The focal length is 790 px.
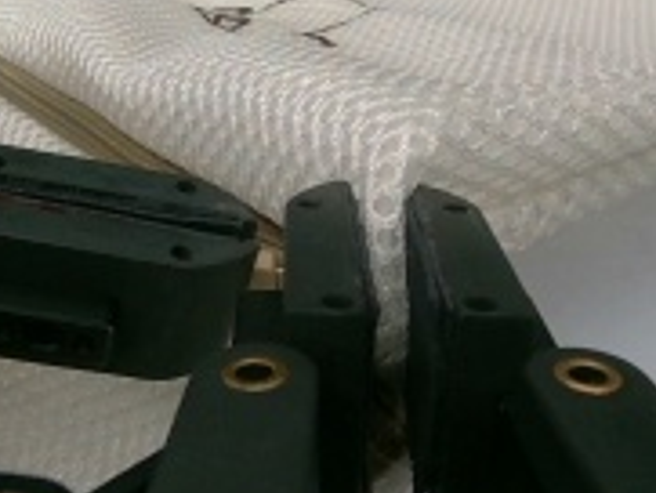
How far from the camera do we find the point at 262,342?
7.6cm

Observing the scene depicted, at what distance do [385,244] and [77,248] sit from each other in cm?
4.2

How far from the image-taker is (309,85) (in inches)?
5.71

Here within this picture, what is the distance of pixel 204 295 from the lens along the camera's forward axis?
0.091 metres

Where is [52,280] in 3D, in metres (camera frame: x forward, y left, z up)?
(0.101, 0.036, -0.004)

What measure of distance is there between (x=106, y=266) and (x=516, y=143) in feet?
0.244

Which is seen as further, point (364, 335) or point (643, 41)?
point (643, 41)

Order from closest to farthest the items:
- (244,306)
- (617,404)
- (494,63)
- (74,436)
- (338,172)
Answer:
(617,404)
(244,306)
(338,172)
(74,436)
(494,63)

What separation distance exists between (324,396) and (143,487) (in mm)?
20

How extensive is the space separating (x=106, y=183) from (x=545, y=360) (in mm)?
57

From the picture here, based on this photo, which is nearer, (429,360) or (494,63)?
(429,360)

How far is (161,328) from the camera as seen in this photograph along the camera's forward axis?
0.091 meters

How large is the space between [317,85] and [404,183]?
34 mm

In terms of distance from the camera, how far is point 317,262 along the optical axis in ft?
0.291

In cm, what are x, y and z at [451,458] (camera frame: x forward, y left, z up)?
(7.9, -1.2, -2.1)

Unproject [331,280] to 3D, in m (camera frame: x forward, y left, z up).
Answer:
(0.085, 0.000, -0.004)

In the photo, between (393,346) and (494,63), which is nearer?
(393,346)

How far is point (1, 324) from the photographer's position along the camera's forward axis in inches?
4.03

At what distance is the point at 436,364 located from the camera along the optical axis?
0.079 m

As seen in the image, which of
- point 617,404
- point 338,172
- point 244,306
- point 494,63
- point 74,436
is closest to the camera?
point 617,404

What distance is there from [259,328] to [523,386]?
1.12 inches

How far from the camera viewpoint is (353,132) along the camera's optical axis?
130 mm

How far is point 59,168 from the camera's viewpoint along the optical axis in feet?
0.331
